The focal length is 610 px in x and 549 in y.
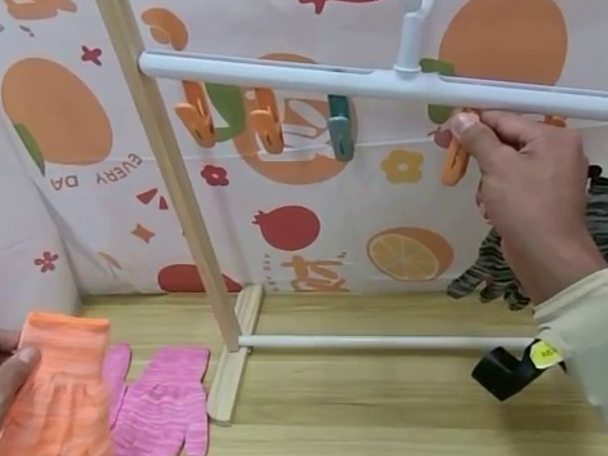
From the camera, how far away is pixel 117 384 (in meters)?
0.658

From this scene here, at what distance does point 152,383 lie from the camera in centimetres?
65.7

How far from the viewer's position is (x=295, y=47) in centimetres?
53.6

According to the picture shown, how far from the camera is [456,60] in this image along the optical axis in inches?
20.96

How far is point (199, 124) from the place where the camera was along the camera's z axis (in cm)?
45.6

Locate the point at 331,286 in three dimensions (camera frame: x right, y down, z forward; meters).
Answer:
(0.036, 0.084, 0.772)

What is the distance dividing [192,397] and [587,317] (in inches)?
17.17

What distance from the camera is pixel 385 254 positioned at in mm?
711

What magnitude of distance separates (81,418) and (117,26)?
333 millimetres

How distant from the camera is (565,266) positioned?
33.6 centimetres

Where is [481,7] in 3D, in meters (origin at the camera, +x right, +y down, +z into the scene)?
(0.141, -0.194, 0.488)

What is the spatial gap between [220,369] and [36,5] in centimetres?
43.2

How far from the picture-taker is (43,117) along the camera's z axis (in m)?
1.581

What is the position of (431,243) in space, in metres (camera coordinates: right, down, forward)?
(0.146, 0.020, 0.692)

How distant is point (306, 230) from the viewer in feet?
2.285

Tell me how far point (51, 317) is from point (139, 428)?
7.82 inches
